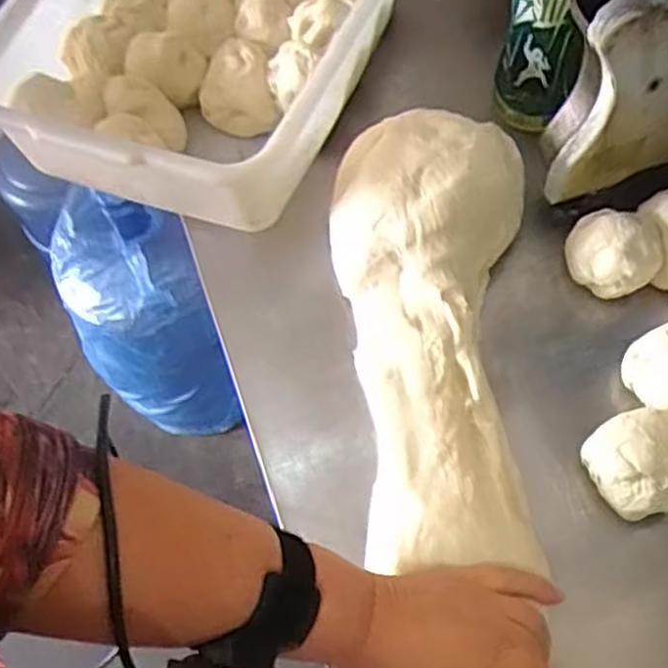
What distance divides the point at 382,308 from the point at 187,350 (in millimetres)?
669

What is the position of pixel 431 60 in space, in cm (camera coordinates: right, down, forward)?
(9.1, -24.8, 74.3)

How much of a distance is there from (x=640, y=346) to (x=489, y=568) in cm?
20.3

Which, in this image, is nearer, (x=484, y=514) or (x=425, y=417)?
(x=484, y=514)

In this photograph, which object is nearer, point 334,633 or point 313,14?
point 334,633

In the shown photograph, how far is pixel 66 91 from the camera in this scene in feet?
2.15

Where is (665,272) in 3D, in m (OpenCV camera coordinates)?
(0.246, -0.045, 0.575)

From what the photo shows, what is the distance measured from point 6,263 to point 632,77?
4.405 ft

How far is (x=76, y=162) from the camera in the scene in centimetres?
60.1

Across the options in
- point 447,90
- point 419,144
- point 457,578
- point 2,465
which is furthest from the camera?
point 447,90

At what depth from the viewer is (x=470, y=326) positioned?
55.7 centimetres

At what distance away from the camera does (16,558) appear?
1.066 ft

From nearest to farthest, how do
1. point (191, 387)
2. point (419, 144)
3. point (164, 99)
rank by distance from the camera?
point (419, 144) < point (164, 99) < point (191, 387)

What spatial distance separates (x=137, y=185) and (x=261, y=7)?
218mm

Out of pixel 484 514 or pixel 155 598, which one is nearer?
pixel 155 598

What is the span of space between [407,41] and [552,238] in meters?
0.25

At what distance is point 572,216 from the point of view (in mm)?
630

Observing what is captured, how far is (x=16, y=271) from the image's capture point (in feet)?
5.17

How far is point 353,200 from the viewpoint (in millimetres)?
594

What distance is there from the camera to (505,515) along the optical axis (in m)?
0.47

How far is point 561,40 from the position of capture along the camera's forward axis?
610 millimetres

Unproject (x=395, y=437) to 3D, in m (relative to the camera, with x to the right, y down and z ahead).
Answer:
(0.041, 0.069, 0.515)
